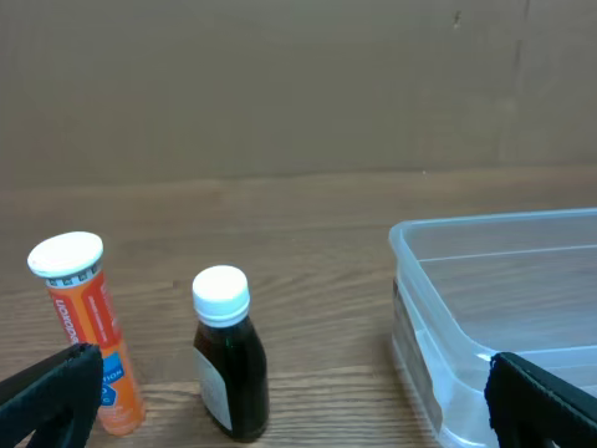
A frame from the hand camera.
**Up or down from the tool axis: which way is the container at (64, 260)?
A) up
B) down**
B

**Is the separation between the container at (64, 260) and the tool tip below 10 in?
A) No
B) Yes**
B

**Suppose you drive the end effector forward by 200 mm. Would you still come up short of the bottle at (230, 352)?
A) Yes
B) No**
B

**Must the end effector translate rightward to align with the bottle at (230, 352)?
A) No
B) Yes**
A

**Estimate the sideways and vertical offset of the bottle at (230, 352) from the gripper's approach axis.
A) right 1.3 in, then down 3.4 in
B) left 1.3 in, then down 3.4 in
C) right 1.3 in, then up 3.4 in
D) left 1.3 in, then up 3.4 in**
B

